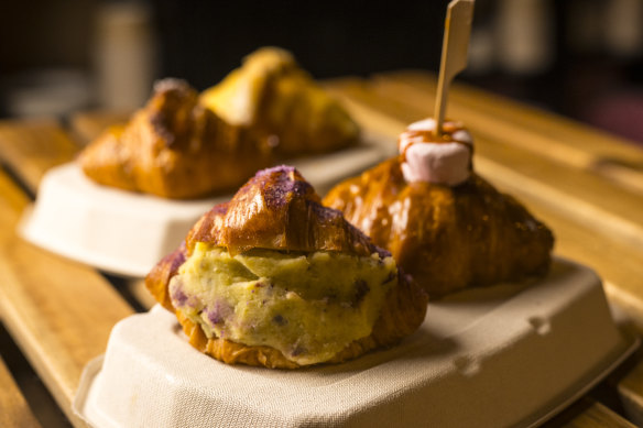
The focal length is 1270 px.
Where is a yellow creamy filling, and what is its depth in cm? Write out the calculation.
Position in the image: (284, 297)
Endpoints: (170, 291), (383, 304)
Apparent size = sqrt((383 - 170)^2 + (304 - 291)^2) = 213 px
Actual size: about 7.9 cm
Distance = focal length * actual size / apparent size = 1270 * 7.9 / 213 = 47.1 cm
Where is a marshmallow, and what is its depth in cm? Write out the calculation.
Position in the image: (436, 154)
Endpoints: (399, 147), (470, 158)
Apparent size = sqrt((470 - 399)^2 + (158 - 147)^2) = 72 px
Actual size: about 3.0 cm
Distance = focal length * actual size / apparent size = 1270 * 3.0 / 72 = 52.9 cm
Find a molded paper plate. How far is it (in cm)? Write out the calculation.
Position in the image: (378, 387)
Endpoints: (74, 401), (633, 343)
Apparent size = sqrt((633 - 74)^2 + (401 - 343)^2) = 562 px
Actual size: about 21.4 cm
Distance = focal length * actual size / apparent size = 1270 * 21.4 / 562 = 48.4 cm
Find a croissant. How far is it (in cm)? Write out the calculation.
Position in the image: (284, 281)
Endpoints: (161, 261), (425, 305)
Apparent size = sqrt((425 - 161)^2 + (305 - 261)^2) = 268 px
Actual size: about 9.9 cm
Distance = focal length * actual size / apparent size = 1270 * 9.9 / 268 = 46.9 cm
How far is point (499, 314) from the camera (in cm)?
51.3
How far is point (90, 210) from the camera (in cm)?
64.9
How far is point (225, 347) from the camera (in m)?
0.464
